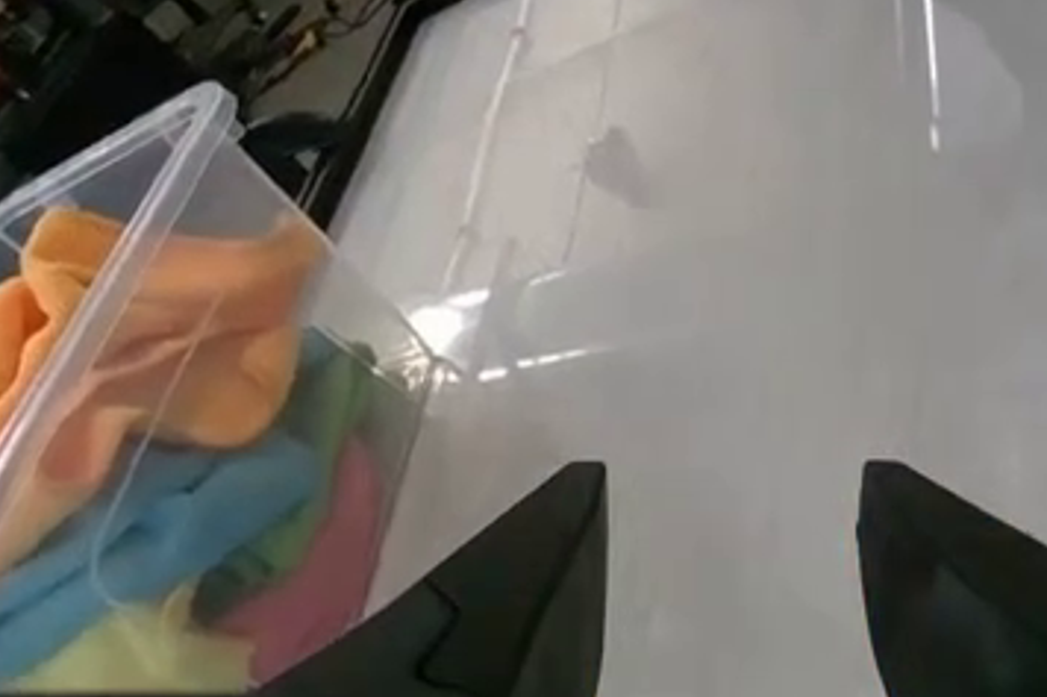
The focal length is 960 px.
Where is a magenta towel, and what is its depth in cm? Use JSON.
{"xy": [307, 610], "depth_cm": 35.4}
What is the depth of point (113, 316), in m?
0.290
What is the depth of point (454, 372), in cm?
43.8
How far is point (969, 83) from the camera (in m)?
0.367
